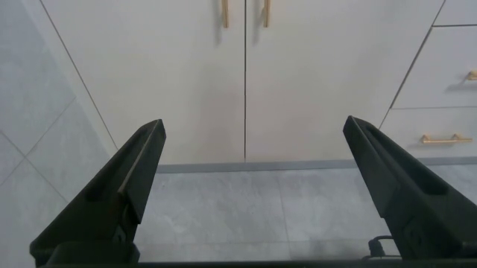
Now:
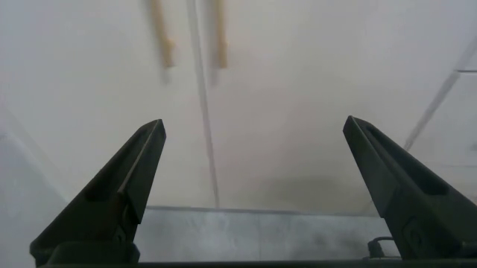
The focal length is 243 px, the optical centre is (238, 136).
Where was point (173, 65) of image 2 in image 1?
[227, 26]
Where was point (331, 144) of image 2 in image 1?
[338, 93]
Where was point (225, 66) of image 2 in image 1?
[267, 25]
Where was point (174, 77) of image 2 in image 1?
[226, 39]
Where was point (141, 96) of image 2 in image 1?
[199, 55]
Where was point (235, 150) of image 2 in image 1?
[264, 101]
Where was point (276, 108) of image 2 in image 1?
[298, 62]
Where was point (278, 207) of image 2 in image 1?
[293, 157]
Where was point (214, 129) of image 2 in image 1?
[250, 83]
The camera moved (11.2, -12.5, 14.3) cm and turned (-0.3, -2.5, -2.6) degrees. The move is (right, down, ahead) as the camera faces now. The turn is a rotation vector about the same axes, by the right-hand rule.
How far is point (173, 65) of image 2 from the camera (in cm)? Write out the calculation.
Same point in image 1: (227, 26)
Lens distortion: small
Without the rotation = (227, 26) rotated by (0.3, 2.5, 2.6) degrees = (243, 24)
Parallax in x = 243 - 173 = 70 px
Pixels from centre = 243 - 238 = 5 px
Depth = (focal length · move right - pixels from centre · move ahead) / parallax = (243 · 11.2 - 5 · 14.3) / 70 = (2721.6 - 71.5) / 70 = 2650.1 / 70 = 37.9 cm
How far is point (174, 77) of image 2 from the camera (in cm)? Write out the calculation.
Same point in image 1: (226, 39)
Lens distortion: small
Without the rotation = (226, 39) rotated by (0.3, 2.5, 2.6) degrees = (241, 37)
Parallax in x = 241 - 174 = 67 px
Pixels from centre = 241 - 238 = 3 px
Depth = (focal length · move right - pixels from centre · move ahead) / parallax = (243 · 11.2 - 3 · 14.3) / 67 = (2721.6 - 42.9) / 67 = 2678.7 / 67 = 40.0 cm
